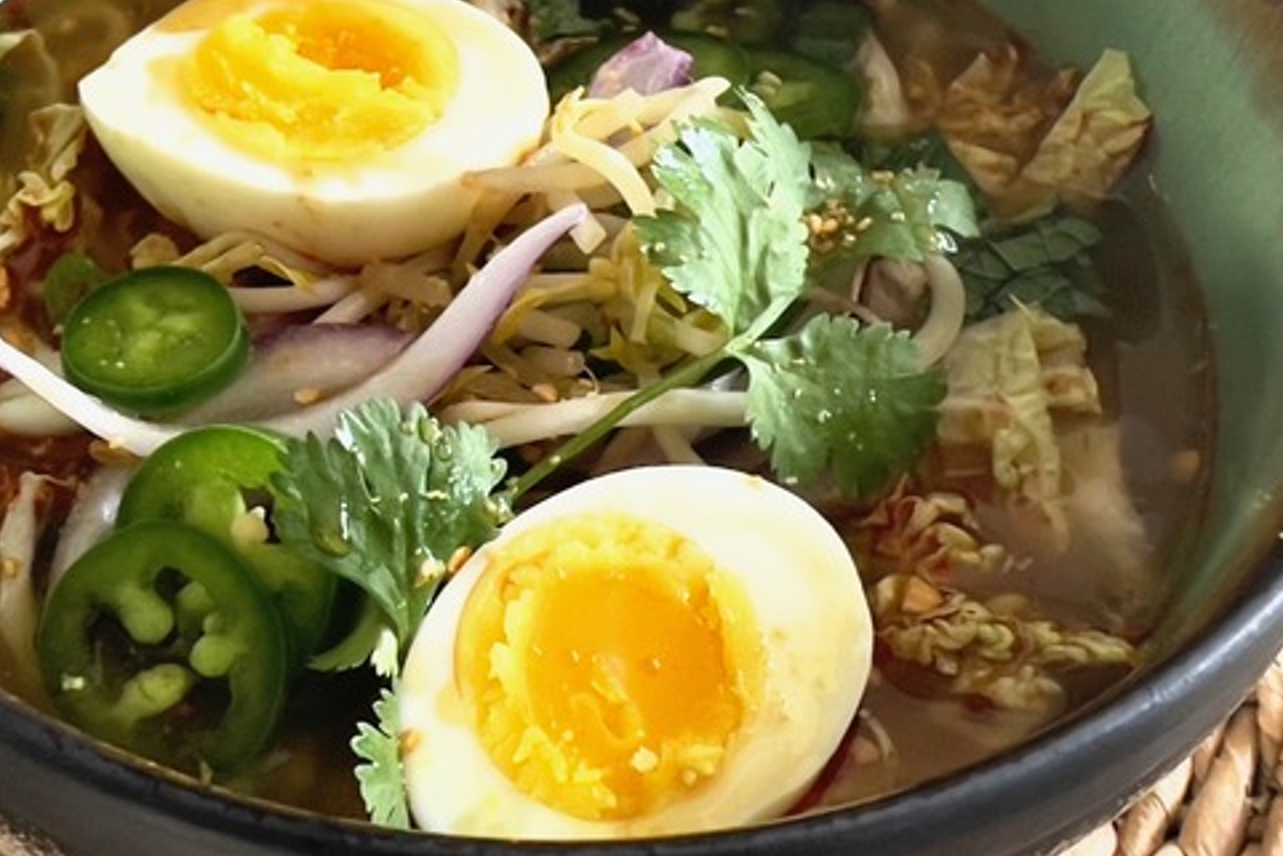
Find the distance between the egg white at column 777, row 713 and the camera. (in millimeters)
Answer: Somewhere near 359 millimeters.
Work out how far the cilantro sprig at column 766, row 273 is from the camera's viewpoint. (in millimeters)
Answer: Around 386 millimeters.
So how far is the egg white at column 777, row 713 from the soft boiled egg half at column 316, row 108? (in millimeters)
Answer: ~99 millimeters
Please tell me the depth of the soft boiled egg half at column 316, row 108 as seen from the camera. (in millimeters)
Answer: That's 414 millimeters.
